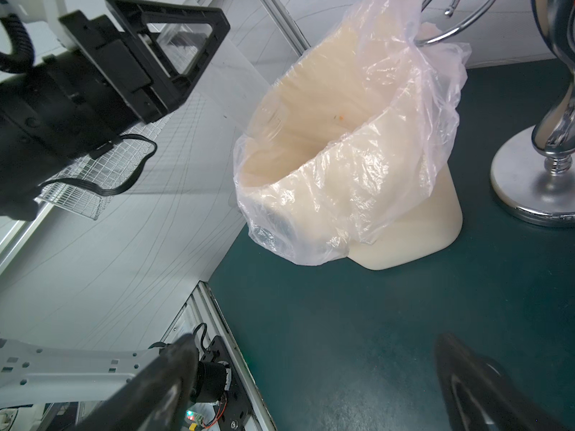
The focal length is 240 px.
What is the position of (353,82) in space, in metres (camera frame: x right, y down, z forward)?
(0.099, -0.183, 0.344)

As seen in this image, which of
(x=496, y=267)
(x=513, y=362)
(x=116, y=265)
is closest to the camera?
(x=513, y=362)

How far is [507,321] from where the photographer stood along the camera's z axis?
0.866 ft

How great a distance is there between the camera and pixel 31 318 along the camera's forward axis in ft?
1.988

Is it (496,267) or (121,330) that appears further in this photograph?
(121,330)

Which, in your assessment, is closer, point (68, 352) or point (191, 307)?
point (68, 352)

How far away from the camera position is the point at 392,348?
336mm

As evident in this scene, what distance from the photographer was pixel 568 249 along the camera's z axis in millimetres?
252

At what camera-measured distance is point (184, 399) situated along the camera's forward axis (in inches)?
3.83

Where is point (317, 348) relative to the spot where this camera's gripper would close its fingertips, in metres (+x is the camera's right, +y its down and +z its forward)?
(0.043, 0.164, 0.321)

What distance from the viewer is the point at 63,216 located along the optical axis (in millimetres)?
575

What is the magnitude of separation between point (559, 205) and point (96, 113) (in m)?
0.478

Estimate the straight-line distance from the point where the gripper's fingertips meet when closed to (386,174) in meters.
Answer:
0.138

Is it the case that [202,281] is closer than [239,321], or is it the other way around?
[239,321]

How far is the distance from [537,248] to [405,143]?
260 millimetres

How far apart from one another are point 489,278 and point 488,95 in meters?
0.327

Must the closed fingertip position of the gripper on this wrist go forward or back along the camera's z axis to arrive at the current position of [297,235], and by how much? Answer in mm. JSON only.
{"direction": "forward", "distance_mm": 147}

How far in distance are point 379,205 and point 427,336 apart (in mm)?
229

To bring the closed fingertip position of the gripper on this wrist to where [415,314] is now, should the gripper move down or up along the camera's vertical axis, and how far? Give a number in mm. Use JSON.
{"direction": "down", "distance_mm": 85}

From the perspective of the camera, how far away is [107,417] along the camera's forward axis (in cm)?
6.7

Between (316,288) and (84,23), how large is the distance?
43.9cm

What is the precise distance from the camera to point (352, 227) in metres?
0.219

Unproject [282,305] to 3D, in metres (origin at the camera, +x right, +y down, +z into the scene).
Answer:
(-0.006, 0.175, 0.512)

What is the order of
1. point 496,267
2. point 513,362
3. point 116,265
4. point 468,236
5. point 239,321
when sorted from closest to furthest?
point 513,362
point 496,267
point 468,236
point 239,321
point 116,265

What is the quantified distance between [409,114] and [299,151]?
0.217 meters

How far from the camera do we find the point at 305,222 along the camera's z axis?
22.8 cm

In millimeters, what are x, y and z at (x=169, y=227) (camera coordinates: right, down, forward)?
(-311, 29, 691)
